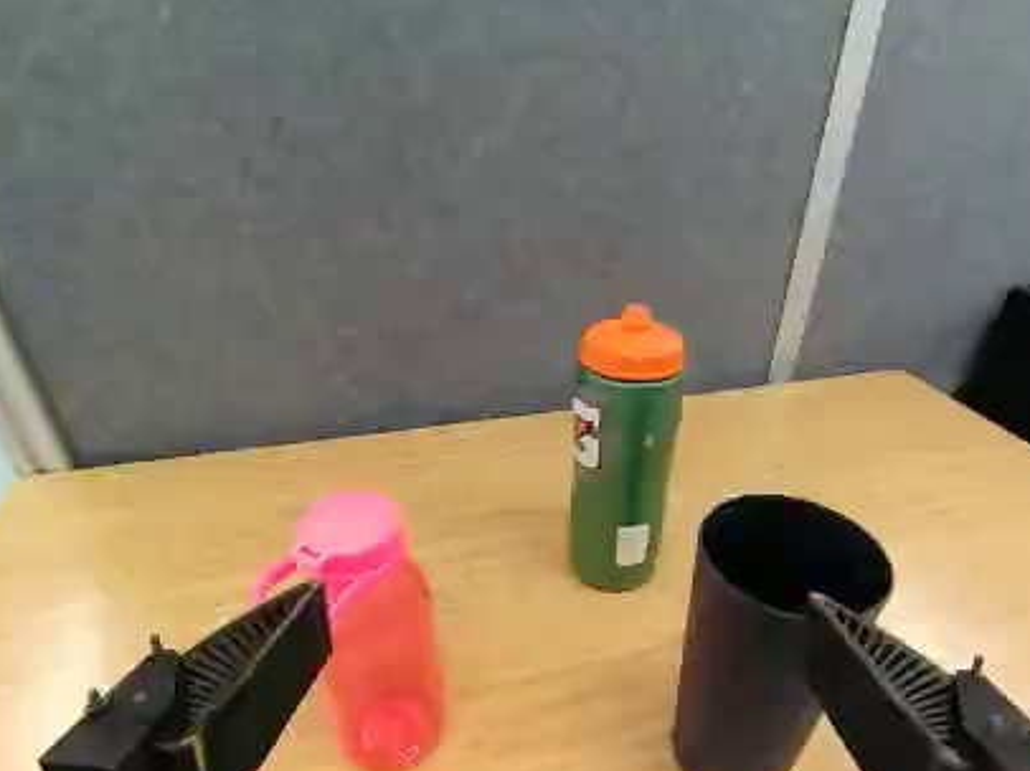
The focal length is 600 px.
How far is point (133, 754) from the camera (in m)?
0.11
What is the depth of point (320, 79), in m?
0.51
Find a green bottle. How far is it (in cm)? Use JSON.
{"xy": [625, 470], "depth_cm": 41.9}
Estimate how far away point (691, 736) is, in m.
0.34
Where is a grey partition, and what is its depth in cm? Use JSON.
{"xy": [338, 163], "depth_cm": 55.0}
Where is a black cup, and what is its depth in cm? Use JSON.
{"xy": [744, 708], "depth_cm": 29.6}
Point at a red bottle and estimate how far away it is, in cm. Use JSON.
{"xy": [391, 658], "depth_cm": 31.7}
